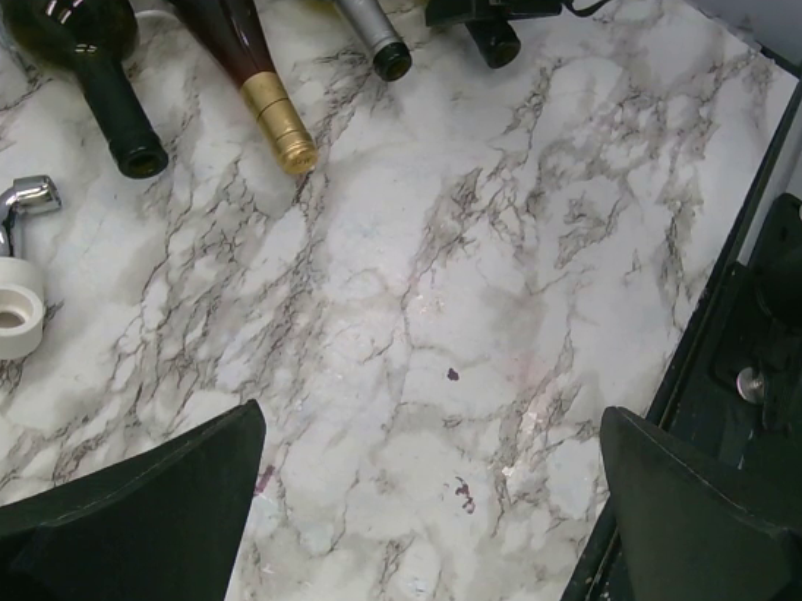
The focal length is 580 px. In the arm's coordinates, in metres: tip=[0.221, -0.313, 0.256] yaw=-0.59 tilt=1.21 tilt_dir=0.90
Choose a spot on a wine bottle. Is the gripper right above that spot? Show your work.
Wine bottle: pixel (359, 12)
Where the gripper would land: (370, 492)
Error right in the image ≈ -0.029 m
Error up in the image ≈ 0.326 m
Image right, in the arm's axes = (cos(yaw), sin(yaw)) = (cos(-0.59), sin(-0.59)) = (0.831, -0.556)
Image up, in the arm's axes = (-sin(yaw), cos(yaw)) = (0.556, 0.831)
Move = error right · image right + error up · image up = -0.029 · (0.831, -0.556) + 0.326 · (0.556, 0.831) = (0.157, 0.287) m
Goal = tip + move = (0.221, -0.313) + (0.157, 0.287) = (0.378, -0.026) m
Length of the move = √(0.157² + 0.287²) = 0.327 m
Lined up (within 0.02 m)? 0.327 ≥ 0.02, so no
